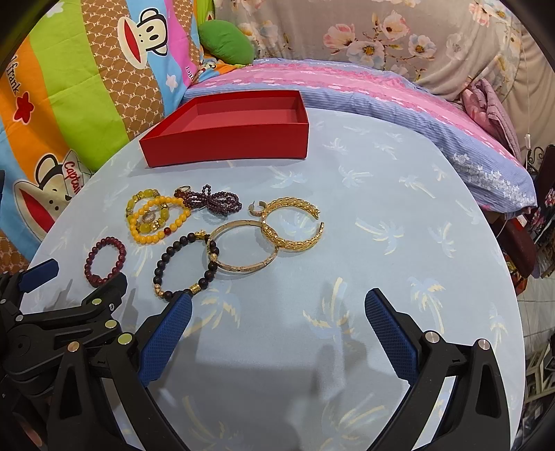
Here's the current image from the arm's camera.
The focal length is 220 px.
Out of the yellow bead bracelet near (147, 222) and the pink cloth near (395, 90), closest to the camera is the yellow bead bracelet.
